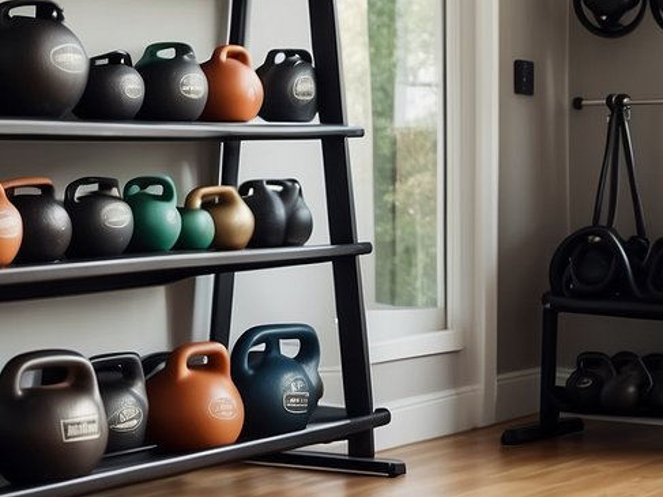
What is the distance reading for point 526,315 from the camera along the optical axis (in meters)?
5.25

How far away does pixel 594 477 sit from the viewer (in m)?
4.18

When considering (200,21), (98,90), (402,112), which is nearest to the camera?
(98,90)

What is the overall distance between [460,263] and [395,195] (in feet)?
1.30

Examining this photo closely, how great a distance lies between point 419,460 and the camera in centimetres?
435

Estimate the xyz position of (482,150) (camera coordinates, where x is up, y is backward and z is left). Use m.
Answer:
(0.31, -4.93, -0.48)

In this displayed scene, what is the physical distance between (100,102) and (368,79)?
1.45 meters

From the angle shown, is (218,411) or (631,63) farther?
(631,63)

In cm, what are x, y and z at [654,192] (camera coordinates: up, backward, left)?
(19, -520, -110)

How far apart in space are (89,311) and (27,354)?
0.55 meters

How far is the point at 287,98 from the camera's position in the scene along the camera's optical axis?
3742mm

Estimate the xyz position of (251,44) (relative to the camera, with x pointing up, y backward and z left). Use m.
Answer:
(0.53, -4.03, 0.21)

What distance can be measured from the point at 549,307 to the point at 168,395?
1706mm

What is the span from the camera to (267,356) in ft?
12.4

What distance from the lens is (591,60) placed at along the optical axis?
5346 millimetres

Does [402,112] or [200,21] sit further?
[402,112]

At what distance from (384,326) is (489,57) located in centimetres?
96

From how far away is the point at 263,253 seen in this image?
358 centimetres

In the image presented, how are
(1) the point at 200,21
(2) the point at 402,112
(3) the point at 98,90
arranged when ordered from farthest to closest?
1. (2) the point at 402,112
2. (1) the point at 200,21
3. (3) the point at 98,90

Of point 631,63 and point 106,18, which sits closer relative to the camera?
point 106,18

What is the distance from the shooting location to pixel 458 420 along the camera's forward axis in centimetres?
488

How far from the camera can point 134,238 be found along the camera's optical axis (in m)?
3.41

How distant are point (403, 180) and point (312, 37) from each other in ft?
3.02
